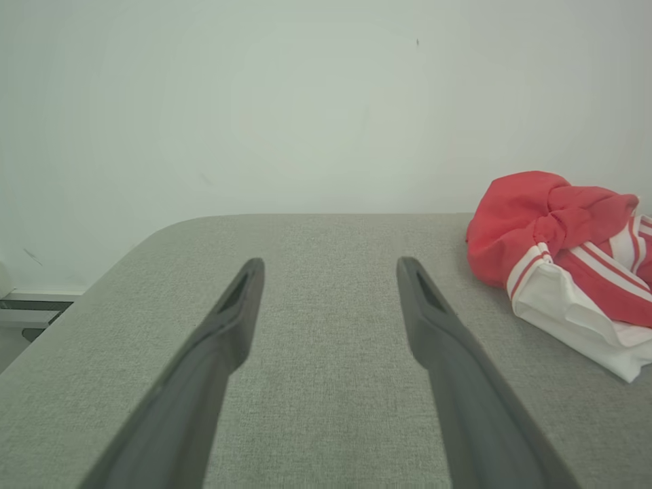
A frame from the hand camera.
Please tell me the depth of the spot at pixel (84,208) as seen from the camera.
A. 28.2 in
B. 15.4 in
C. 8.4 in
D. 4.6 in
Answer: A
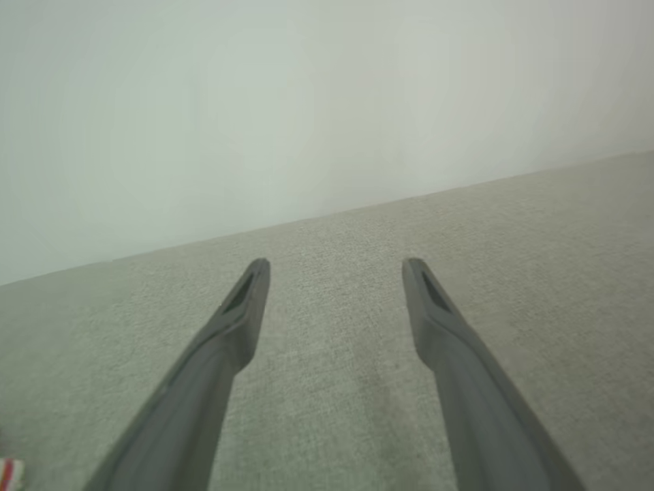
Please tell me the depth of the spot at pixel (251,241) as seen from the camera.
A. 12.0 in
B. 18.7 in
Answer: A
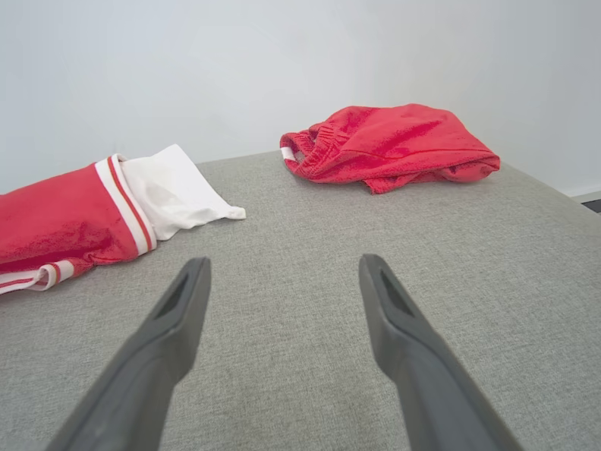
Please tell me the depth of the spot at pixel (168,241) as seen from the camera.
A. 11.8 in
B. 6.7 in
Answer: A
